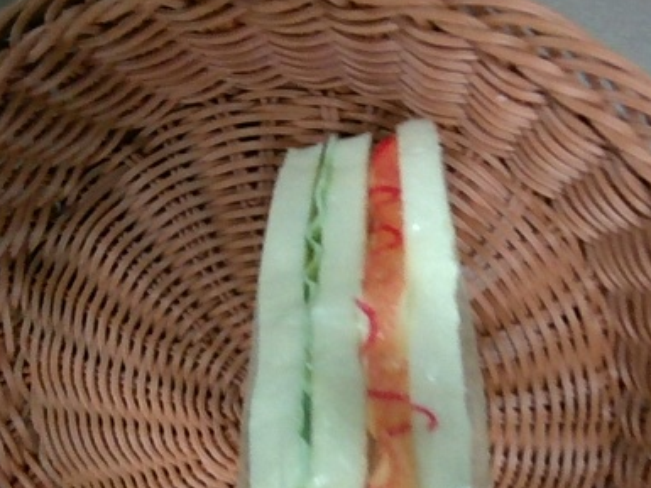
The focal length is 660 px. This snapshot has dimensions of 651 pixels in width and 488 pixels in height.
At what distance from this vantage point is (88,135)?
215mm

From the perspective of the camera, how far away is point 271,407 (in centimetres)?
14.7

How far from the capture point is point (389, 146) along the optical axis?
183mm

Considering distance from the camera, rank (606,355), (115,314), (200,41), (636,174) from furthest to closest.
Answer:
1. (115,314)
2. (606,355)
3. (200,41)
4. (636,174)

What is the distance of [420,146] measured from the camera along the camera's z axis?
17.7 centimetres

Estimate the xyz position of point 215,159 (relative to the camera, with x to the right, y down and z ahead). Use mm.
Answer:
(-35, -27, 213)

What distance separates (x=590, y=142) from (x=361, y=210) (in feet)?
0.200

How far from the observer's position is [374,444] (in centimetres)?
13.5

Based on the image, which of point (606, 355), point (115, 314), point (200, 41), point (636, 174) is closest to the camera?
point (636, 174)

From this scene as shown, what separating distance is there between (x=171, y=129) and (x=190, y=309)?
61 millimetres

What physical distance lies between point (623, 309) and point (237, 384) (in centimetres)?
13.1

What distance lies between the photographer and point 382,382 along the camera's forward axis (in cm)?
14.2

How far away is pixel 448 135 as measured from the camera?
203 mm

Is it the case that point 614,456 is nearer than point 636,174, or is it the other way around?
point 636,174

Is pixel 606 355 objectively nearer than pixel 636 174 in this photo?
No

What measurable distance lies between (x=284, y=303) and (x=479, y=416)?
0.176 feet

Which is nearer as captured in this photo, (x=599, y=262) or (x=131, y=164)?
(x=599, y=262)

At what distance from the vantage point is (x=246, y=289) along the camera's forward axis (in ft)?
0.726

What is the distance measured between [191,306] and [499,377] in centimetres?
10.6

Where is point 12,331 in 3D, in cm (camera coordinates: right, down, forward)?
(-11.3, 3.2, 24.5)

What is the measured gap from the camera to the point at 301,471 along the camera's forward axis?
13.6 cm

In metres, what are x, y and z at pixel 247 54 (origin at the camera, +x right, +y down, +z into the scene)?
(-0.022, -0.054, 0.192)

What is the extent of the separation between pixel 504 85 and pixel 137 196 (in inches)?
4.92
